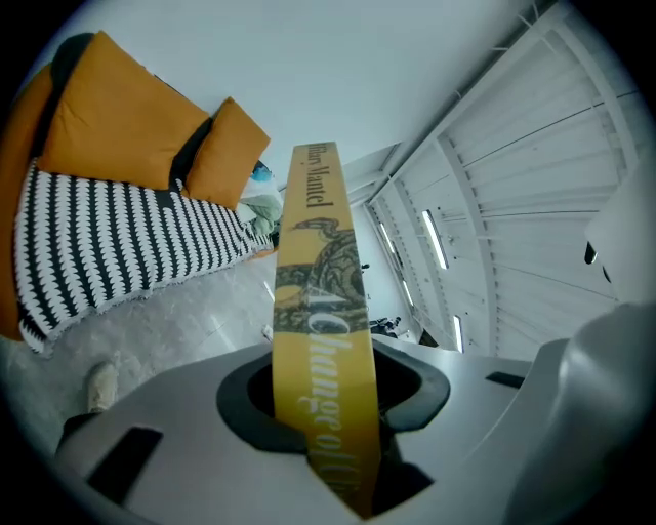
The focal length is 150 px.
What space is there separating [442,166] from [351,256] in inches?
106.56

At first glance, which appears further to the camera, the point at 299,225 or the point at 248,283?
the point at 248,283

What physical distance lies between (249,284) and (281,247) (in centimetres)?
141.6

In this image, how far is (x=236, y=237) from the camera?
2.696 feet

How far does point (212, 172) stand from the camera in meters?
0.57

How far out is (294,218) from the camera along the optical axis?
97mm

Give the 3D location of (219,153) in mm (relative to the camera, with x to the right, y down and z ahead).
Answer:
(-502, -499, 542)

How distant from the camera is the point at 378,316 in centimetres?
518.9

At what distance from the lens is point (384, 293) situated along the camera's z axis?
17.031 feet

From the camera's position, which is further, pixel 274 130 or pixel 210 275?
pixel 210 275

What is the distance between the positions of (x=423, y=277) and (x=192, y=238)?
4778 mm

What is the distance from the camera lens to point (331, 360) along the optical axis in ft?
0.21

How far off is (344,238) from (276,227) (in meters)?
1.31

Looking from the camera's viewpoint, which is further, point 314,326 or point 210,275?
point 210,275

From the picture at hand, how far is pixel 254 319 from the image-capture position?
1.17m

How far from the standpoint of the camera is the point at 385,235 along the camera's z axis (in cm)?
493.2

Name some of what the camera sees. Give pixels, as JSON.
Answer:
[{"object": "striped seat", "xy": [113, 246]}]

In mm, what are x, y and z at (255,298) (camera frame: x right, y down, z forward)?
(-659, 341, 1302)
